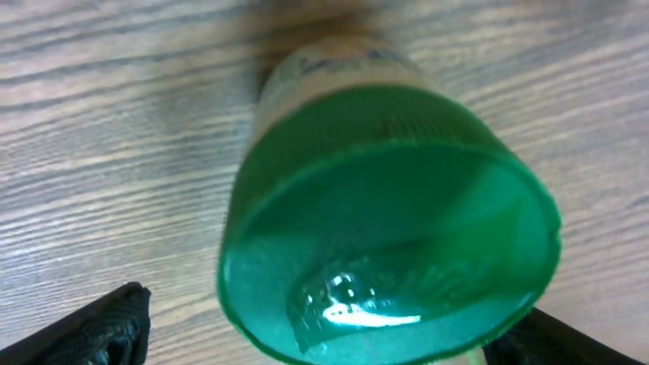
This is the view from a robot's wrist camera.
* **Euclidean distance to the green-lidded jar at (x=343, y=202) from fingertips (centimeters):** 4.8
